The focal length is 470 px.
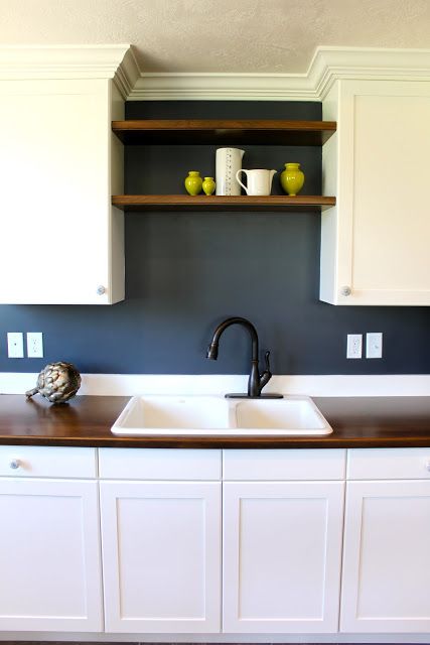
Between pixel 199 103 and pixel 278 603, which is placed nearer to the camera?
pixel 278 603

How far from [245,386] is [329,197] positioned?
90cm

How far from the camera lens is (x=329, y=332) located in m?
2.15

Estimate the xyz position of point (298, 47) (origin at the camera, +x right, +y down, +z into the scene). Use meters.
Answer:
(0.31, -1.03, 1.76)

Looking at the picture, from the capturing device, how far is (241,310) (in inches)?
84.0

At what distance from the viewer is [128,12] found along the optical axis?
153cm

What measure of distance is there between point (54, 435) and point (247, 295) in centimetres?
101

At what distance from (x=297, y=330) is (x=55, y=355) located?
1.12 m

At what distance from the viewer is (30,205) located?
182 cm

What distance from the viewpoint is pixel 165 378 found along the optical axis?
2143 millimetres

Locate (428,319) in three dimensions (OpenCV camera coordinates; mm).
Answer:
(982, -12, 2146)

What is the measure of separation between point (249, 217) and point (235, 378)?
733 millimetres

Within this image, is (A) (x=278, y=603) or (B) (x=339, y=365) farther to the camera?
(B) (x=339, y=365)

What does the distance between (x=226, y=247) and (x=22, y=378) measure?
1109 millimetres

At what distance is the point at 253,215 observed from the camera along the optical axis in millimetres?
2096

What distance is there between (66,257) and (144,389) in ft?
2.27

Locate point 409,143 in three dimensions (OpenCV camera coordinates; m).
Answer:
(0.75, -0.69, 1.80)

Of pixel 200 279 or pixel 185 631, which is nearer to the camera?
pixel 185 631

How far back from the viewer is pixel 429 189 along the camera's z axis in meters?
1.82

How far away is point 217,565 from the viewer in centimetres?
165

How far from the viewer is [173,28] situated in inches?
64.0
